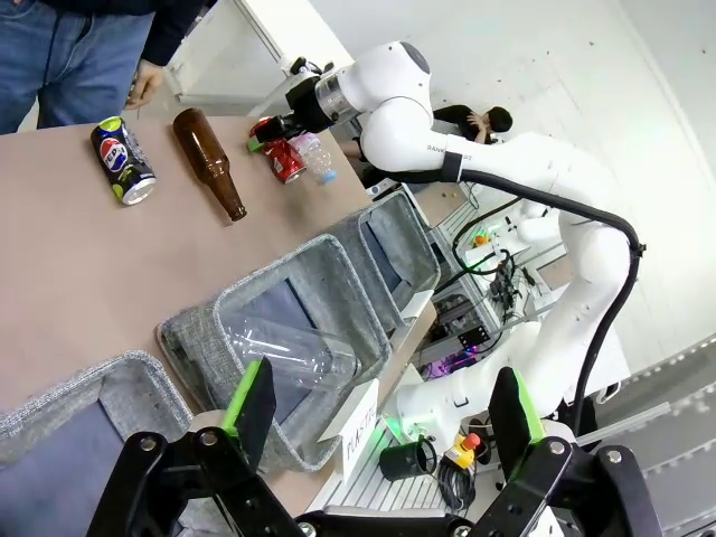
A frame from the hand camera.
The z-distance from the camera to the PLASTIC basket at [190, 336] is 0.40 meters.
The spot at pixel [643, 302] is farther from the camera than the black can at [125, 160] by 2.67 meters.
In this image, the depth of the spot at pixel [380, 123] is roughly 0.56 meters.
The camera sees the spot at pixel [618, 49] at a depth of 2.48 meters.
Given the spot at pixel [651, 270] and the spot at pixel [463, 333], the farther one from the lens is the spot at pixel [651, 270].
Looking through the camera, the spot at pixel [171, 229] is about 0.51 meters away.
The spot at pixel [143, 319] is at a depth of 0.42 meters.
